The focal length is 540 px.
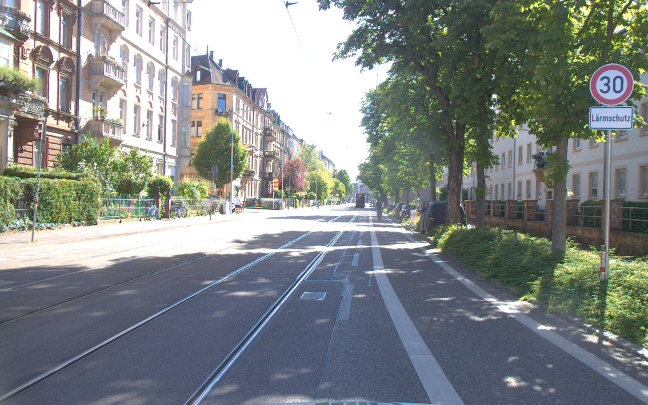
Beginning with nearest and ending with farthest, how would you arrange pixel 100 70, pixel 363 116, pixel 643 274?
pixel 643 274 → pixel 100 70 → pixel 363 116

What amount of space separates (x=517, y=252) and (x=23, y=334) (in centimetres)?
895

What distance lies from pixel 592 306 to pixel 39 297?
7731mm

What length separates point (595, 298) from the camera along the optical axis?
7369mm

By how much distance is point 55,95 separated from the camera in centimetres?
3185

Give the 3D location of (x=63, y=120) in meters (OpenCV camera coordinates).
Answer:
(-15.99, -4.53, 32.83)

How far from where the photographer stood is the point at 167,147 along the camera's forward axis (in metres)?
49.2

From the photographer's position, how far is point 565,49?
9339 mm

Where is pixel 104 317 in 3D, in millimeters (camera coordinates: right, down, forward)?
(-2785, 1396, 6750)

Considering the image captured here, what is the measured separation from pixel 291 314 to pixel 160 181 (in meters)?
29.4

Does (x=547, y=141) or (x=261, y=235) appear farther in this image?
(x=261, y=235)

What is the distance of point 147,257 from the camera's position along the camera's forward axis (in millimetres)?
13237

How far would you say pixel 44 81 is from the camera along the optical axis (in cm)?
3070

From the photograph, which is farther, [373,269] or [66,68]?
[66,68]

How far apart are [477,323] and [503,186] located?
171ft

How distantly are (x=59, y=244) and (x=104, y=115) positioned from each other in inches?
847

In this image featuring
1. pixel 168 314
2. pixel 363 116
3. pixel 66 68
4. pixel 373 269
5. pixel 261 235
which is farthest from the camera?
pixel 363 116

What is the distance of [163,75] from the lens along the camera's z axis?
48651 mm

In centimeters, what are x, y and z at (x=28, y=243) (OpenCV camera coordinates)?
(-887, 124, 1605)

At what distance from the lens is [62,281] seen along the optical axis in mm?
9325

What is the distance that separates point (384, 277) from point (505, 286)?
2254 mm

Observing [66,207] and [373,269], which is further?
[66,207]

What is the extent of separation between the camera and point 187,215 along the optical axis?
116 ft
